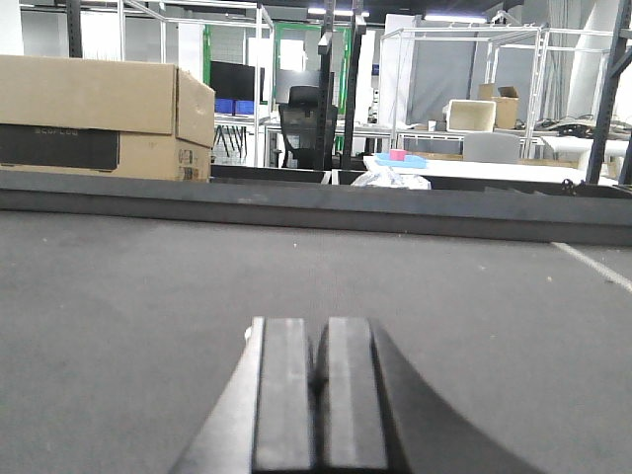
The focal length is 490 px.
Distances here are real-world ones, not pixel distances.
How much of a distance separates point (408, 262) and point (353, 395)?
2.360ft

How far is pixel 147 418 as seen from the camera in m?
0.388

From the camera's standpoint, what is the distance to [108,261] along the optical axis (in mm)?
732

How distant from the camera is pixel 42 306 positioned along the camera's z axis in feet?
1.882

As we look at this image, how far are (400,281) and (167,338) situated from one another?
1.105 feet

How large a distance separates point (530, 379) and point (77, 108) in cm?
89.8

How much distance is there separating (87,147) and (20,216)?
179mm

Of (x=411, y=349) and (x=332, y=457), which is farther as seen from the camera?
(x=411, y=349)

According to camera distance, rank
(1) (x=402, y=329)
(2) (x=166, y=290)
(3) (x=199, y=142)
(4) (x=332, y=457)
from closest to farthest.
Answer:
1. (4) (x=332, y=457)
2. (1) (x=402, y=329)
3. (2) (x=166, y=290)
4. (3) (x=199, y=142)

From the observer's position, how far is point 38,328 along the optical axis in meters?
0.523

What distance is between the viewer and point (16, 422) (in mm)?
375

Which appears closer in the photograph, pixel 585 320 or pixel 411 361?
pixel 411 361

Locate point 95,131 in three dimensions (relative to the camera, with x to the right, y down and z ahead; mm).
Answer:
(-431, -178, 964)

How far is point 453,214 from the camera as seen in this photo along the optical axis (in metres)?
0.942

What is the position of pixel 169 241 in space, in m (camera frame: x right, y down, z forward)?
(-0.251, 0.031, 0.838)

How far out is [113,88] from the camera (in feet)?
3.095

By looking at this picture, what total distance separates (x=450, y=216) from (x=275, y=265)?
0.384 m

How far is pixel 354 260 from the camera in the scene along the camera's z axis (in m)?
0.788

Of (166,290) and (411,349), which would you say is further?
(166,290)

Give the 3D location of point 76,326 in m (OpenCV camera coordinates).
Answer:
(-0.258, 0.111, 0.532)

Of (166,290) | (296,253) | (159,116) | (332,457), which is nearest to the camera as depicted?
(332,457)

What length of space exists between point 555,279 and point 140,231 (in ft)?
2.274

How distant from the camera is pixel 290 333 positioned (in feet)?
0.354
